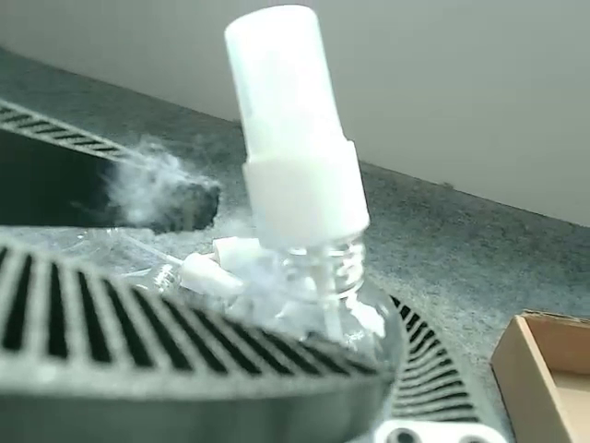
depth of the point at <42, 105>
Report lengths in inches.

18.0 in

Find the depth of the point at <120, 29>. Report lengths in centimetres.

49.1 cm

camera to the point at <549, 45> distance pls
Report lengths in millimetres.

347 mm

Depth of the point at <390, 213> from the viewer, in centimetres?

38.1 cm

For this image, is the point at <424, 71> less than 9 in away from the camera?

No

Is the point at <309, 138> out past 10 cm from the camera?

No

